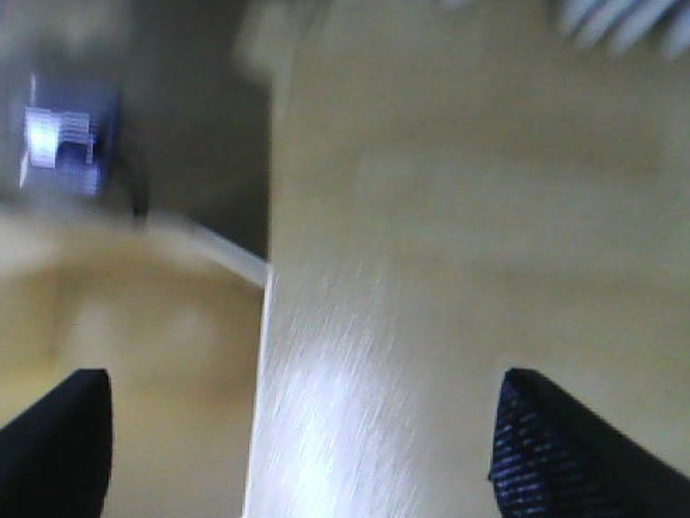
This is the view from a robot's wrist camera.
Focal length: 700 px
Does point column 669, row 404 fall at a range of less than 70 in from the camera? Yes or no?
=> yes
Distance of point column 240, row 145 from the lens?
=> 37.1 in
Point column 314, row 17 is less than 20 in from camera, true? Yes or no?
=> no
